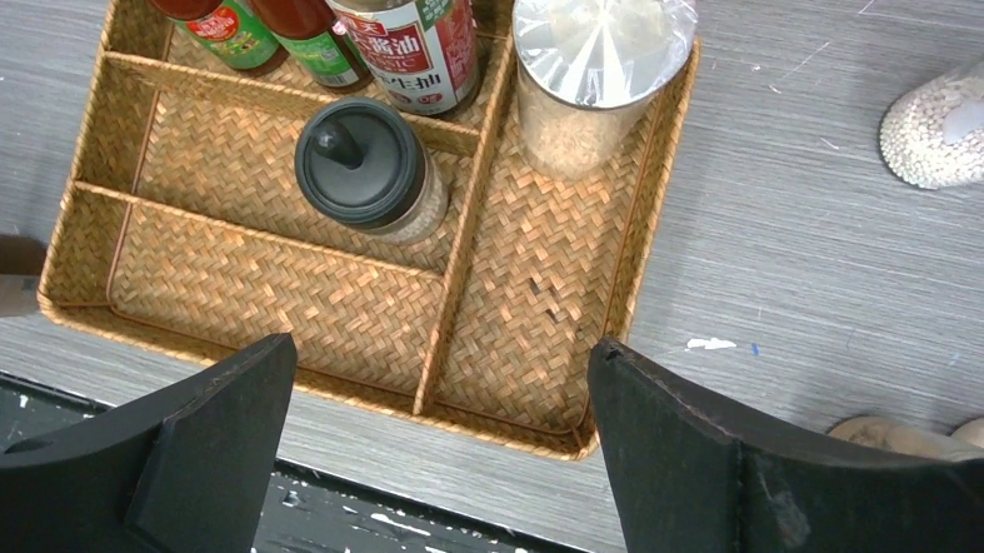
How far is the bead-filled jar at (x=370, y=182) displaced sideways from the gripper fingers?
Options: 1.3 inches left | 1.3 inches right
1.3 inches left
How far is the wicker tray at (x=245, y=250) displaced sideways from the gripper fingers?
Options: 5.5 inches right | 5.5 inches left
5.5 inches left
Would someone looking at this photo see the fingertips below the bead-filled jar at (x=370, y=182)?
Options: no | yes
yes
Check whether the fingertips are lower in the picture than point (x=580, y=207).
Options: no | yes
yes
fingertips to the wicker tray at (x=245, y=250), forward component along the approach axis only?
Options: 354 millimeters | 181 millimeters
181 millimeters
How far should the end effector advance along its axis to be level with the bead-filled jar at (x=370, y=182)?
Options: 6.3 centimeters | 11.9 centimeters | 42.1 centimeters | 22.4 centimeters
11.9 centimeters
